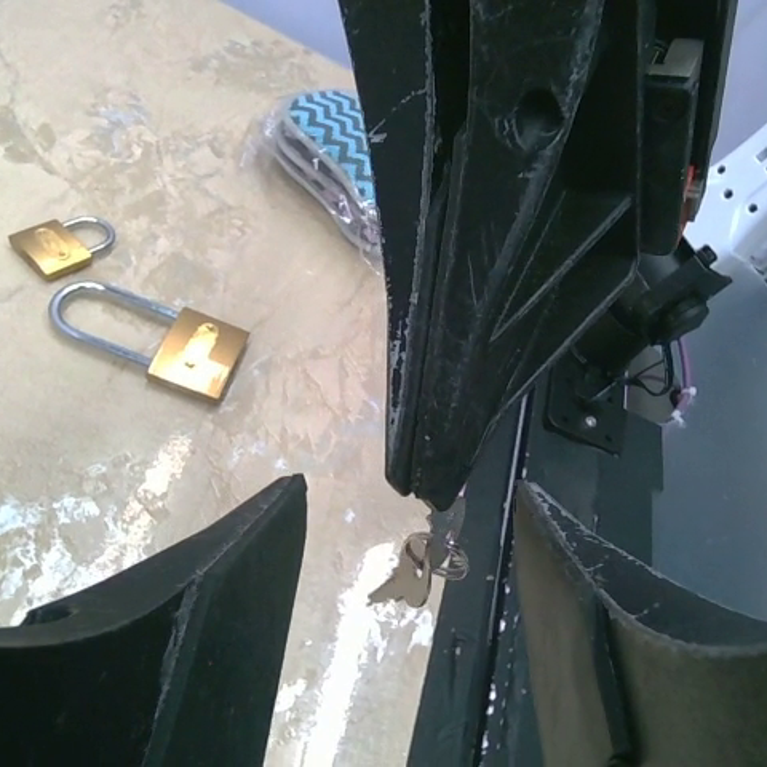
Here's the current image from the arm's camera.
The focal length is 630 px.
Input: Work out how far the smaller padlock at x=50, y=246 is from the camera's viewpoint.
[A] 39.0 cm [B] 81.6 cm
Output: A
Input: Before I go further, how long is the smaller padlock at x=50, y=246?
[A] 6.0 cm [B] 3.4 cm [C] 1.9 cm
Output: A
